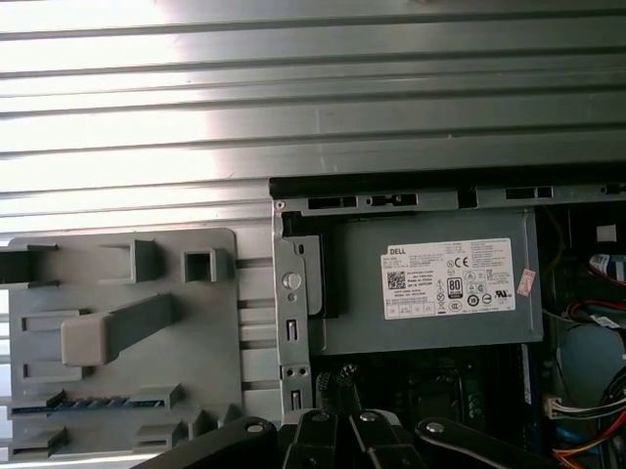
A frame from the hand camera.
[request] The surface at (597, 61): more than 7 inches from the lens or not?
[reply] yes
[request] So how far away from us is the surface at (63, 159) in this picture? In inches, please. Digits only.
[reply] 15.0
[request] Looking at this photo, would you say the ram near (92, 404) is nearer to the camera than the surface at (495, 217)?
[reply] no
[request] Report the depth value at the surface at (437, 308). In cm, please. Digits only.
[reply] 22.4
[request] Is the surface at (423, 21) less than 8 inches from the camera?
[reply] no
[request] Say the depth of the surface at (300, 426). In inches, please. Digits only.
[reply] 4.1
